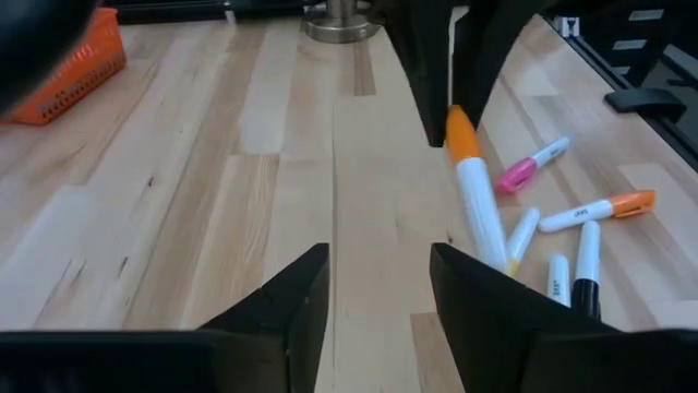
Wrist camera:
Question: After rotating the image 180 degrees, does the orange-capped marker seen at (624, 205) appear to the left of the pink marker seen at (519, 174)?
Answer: yes

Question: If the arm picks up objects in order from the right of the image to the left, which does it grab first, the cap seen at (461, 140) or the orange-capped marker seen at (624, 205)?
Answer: the orange-capped marker

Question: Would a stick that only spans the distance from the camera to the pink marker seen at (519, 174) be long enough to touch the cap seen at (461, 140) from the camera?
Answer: yes

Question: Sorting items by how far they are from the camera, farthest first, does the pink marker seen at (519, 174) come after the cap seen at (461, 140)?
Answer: no

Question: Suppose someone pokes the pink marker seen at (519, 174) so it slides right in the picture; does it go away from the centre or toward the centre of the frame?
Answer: away from the centre

